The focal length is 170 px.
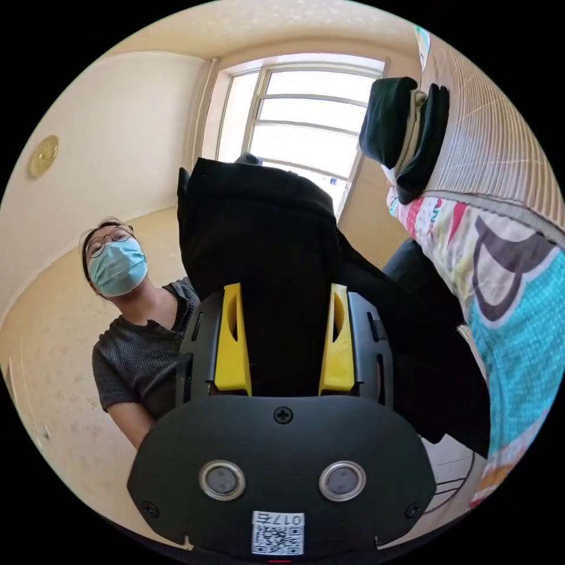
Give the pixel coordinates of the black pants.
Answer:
[265, 235]

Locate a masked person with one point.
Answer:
(135, 329)

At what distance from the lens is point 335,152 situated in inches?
65.23

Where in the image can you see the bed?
[518,294]
